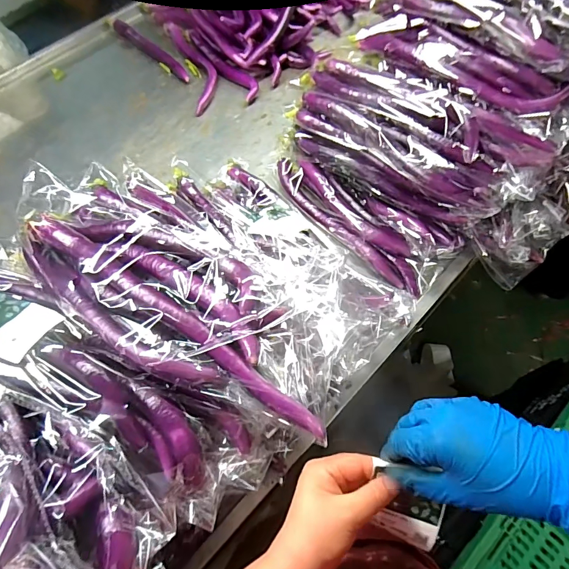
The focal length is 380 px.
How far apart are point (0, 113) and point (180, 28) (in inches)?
18.10

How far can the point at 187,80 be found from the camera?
0.852 metres

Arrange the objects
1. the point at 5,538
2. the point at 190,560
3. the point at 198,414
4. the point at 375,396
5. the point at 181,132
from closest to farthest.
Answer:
1. the point at 5,538
2. the point at 198,414
3. the point at 190,560
4. the point at 181,132
5. the point at 375,396

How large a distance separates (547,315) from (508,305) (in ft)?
0.473

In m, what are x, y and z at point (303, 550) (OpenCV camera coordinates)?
(0.014, 0.194, 0.275)

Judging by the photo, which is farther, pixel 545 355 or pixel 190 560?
pixel 545 355

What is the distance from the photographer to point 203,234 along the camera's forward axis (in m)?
0.481

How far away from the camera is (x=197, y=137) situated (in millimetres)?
768

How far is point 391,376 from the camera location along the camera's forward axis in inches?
47.33

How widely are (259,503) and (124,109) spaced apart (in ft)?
2.672

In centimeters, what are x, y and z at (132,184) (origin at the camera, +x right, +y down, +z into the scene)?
(-19.2, -12.6, 47.7)

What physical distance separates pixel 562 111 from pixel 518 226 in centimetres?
16.8

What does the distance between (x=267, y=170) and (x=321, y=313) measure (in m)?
0.396

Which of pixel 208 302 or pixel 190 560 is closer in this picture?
pixel 208 302

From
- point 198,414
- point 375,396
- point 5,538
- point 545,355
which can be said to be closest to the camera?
point 5,538

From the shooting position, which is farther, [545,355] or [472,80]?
[545,355]

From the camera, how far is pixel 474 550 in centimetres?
59.0

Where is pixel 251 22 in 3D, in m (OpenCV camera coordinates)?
(-0.075, -0.592, 0.850)

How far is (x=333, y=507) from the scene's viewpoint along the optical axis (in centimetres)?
28.8

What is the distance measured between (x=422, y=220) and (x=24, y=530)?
0.577 m

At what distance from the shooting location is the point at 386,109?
1.815 feet

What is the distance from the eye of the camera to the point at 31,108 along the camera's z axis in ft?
2.940

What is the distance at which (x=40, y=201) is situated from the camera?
43.5 centimetres
